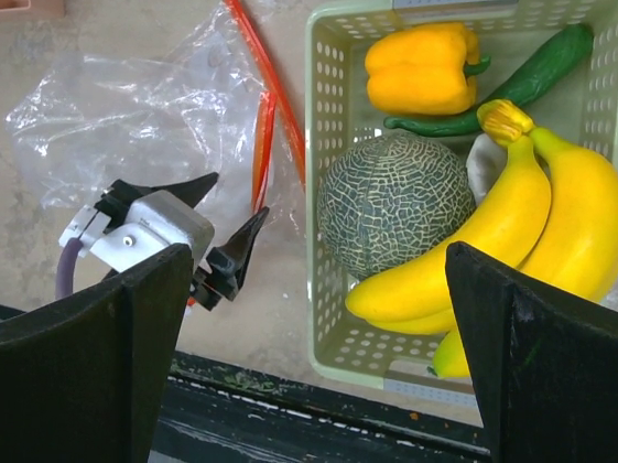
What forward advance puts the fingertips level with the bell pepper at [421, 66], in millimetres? About 189 millimetres.
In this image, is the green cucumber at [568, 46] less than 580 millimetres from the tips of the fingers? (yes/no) yes
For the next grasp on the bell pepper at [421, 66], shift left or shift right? Right, that's it.
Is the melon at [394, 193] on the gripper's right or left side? The answer is right.
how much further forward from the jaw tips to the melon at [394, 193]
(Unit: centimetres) 9.9 centimetres forward.
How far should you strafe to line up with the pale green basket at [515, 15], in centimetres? Looks like 13.8 centimetres to the right.
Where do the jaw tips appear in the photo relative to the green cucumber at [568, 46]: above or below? In the photo, the jaw tips are below the green cucumber at [568, 46].
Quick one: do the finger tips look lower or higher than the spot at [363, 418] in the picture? The finger tips are higher in the picture.
